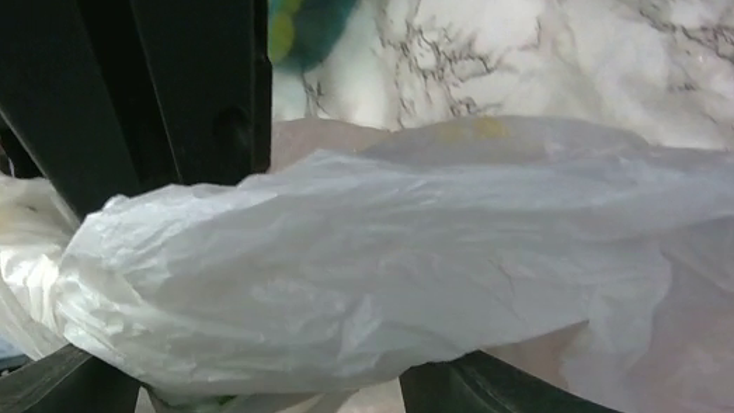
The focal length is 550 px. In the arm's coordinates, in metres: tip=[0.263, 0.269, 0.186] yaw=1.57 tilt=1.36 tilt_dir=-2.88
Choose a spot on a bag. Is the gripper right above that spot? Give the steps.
Bag: at (334, 273)
Going straight down, the gripper lands at: (573, 369)
Gap right in the picture ≈ 0.047 m, after correcting for the viewing angle (in raw pixels, the point is left of the landing spot)
Gap up in the picture ≈ -0.003 m
Picture right, in the arm's axes = (cos(yaw), sin(yaw)) = (cos(1.57), sin(1.57)) = (0.001, 1.000)
Picture up, in the arm's axes = (-sin(yaw), cos(yaw)) = (-1.000, 0.001)
Move = gap right × picture right + gap up × picture up = 0.047 × (0.001, 1.000) + (-0.003) × (-1.000, 0.001) = (0.003, 0.047) m
New position = tip + move = (0.263, 0.269) + (0.003, 0.047) = (0.266, 0.316) m
Distance to move = √(0.003² + 0.047²) = 0.047 m
Lined up (within 0.02 m)? 0.047 ≥ 0.02, so no
